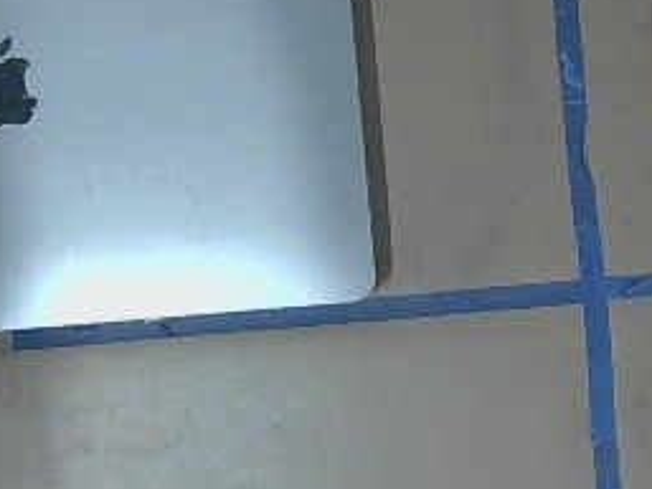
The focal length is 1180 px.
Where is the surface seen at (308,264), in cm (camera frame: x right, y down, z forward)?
(-0.7, 0.9, 49.3)

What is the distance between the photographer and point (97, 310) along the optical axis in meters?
0.51

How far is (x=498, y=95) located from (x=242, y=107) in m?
0.11

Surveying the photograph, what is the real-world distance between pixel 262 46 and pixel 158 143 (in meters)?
0.06

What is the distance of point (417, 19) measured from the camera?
0.49 meters

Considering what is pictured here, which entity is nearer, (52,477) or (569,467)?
(569,467)

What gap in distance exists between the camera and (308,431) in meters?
0.50

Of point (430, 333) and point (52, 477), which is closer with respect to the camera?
point (430, 333)

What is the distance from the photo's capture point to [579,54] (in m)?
0.47

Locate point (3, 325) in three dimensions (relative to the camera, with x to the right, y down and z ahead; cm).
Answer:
(-13.9, 3.5, 51.7)

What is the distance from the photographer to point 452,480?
49.1cm

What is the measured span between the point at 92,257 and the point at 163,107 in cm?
7.1

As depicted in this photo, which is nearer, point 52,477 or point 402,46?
point 402,46

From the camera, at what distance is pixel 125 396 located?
0.52 m

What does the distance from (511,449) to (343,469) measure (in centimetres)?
7.1

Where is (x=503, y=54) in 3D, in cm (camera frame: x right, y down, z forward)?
(7.3, -7.8, 48.0)

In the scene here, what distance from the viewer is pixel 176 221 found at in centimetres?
50.2

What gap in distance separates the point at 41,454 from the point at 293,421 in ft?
0.37

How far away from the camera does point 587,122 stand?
0.47m

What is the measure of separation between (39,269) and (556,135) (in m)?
0.23

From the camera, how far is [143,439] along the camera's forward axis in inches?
20.26
